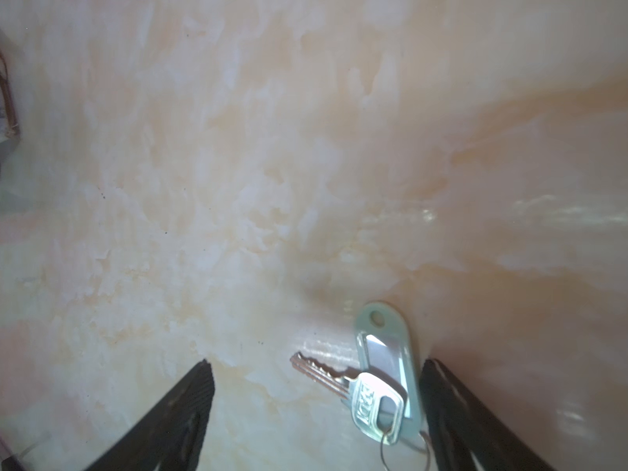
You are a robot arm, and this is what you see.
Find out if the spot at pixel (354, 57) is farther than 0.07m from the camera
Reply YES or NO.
YES
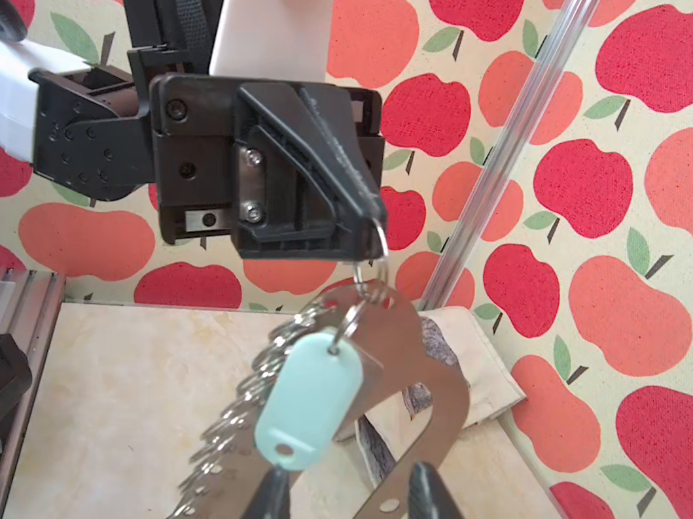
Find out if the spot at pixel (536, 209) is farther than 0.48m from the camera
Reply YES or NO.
YES
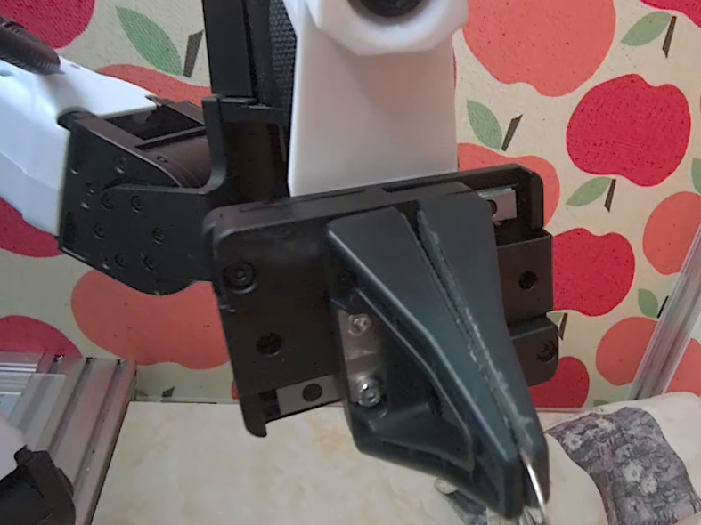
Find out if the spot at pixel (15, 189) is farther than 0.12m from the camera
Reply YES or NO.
YES
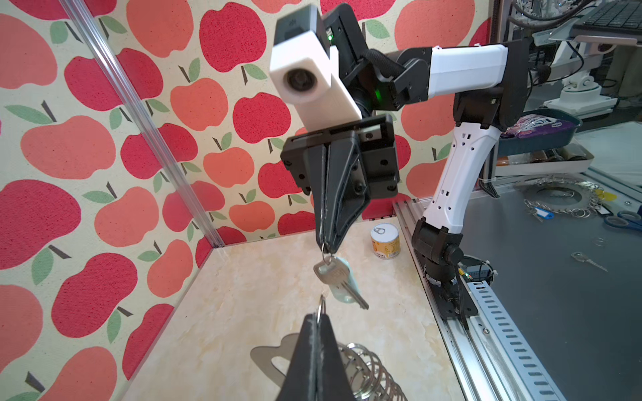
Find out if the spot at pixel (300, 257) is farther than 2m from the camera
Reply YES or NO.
NO
